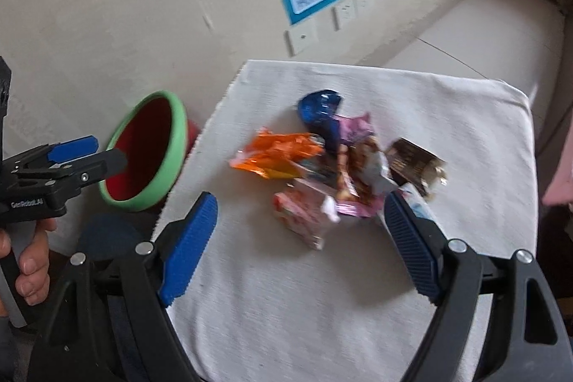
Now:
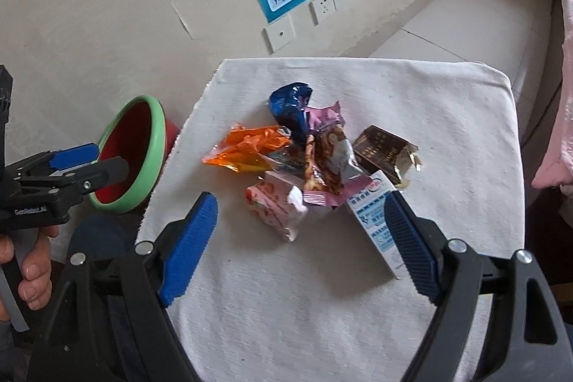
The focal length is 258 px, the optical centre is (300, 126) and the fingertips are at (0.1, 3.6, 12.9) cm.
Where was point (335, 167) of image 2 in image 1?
[367, 178]
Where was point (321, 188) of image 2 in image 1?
[353, 199]
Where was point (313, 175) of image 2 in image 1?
[346, 185]
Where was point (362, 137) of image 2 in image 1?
[392, 149]
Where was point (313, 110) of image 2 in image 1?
[343, 119]
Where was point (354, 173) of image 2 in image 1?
[386, 184]
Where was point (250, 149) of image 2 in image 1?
[281, 156]
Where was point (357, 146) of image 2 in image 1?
[387, 158]
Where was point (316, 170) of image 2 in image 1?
[349, 180]
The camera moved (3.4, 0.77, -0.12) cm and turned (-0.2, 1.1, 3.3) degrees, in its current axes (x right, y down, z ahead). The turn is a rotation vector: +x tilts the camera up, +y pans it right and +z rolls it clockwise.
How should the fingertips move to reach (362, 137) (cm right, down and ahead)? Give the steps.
Match in image 1: (392, 149)
Lens distortion: too large to triangulate
Depth by eye ≈ 32.1 cm
Right of the camera ≈ 7.9 cm
Down from the camera ≈ 1.3 cm
From the fingertips = (right, down, depth) - fingertips = (7.9, 1.3, 32.1) - (0.1, 3.6, 12.9) = (7.8, -2.3, 19.2) cm
Would closing now pinch that exact spot? no
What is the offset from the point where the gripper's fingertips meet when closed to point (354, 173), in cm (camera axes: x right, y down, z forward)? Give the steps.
Match in image 1: (386, 184)
Lens distortion: too large to triangulate
Depth by eye ≈ 25.4 cm
Right of the camera ≈ 5.5 cm
Down from the camera ≈ 4.7 cm
From the fingertips = (right, down, depth) - fingertips = (5.5, 4.7, 25.4) - (0.1, 3.6, 12.9) = (5.4, 1.1, 12.5) cm
Would closing now pinch that exact spot? no
